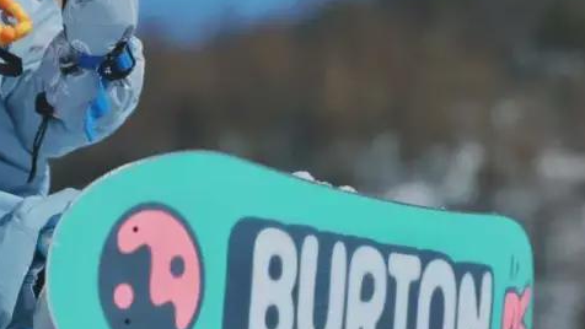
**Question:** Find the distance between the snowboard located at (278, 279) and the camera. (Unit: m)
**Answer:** 1.74 m

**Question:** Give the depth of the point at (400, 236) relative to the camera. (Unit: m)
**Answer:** 1.87 m

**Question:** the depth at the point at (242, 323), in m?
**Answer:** 1.70 m

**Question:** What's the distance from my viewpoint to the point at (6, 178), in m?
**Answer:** 2.02 m

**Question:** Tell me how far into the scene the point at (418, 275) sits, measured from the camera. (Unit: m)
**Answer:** 1.88 m

